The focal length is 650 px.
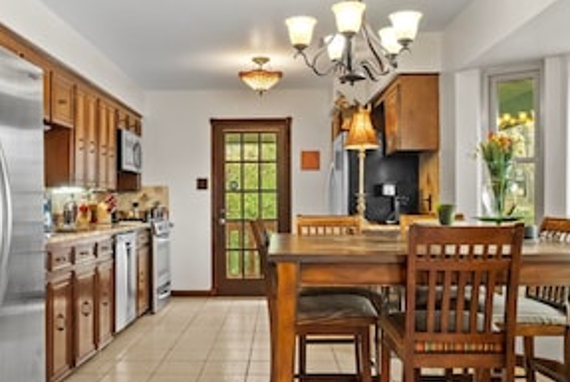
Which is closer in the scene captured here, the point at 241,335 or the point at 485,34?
the point at 485,34

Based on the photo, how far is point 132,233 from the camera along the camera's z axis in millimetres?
5732

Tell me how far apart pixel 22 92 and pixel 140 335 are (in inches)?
118

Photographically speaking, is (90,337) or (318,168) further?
(318,168)

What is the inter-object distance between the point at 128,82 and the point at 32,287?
13.5ft

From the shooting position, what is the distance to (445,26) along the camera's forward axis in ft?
16.5

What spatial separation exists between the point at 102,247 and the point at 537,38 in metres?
3.27

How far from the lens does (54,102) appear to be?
15.3ft

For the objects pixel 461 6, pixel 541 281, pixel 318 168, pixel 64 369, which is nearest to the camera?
pixel 541 281

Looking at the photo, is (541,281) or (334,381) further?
(334,381)

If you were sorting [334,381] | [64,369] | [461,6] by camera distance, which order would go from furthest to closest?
[461,6], [64,369], [334,381]

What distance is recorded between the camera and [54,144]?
5.05m

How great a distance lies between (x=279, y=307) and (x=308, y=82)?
5092mm

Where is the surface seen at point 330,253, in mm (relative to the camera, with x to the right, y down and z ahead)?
(167, 234, 2415)

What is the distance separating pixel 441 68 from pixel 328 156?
2501 millimetres

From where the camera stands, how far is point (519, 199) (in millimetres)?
4616

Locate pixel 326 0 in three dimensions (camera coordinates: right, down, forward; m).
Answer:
(0.27, -1.25, 4.38)

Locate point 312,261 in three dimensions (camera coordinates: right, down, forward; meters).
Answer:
(0.10, 0.26, 2.42)

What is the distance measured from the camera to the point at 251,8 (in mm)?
4548

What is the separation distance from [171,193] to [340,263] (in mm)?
5297

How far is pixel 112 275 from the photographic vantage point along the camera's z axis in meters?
5.09

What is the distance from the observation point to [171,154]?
24.8 feet

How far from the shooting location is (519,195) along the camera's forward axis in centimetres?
462
